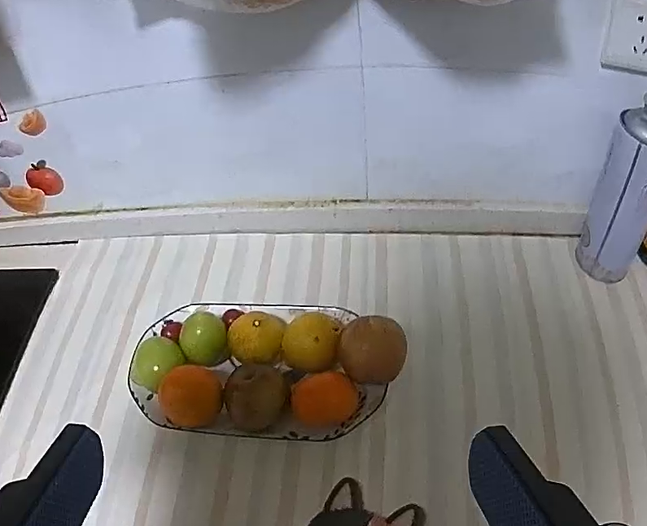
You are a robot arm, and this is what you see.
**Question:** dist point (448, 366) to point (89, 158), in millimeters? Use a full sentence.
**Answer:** The distance separating point (448, 366) and point (89, 158) is roughly 513 mm.

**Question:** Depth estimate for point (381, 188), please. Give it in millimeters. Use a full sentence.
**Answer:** Relative to the camera, point (381, 188) sits at a depth of 623 mm.

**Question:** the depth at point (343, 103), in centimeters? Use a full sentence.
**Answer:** Seen from the camera, point (343, 103) lies at a depth of 53.5 cm.

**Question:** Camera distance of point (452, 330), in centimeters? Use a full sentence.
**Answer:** The distance between the lens and point (452, 330) is 55.2 cm.

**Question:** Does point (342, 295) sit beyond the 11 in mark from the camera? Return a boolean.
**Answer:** True

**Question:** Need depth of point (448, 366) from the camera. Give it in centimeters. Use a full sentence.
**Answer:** Point (448, 366) sits 52.2 cm from the camera.

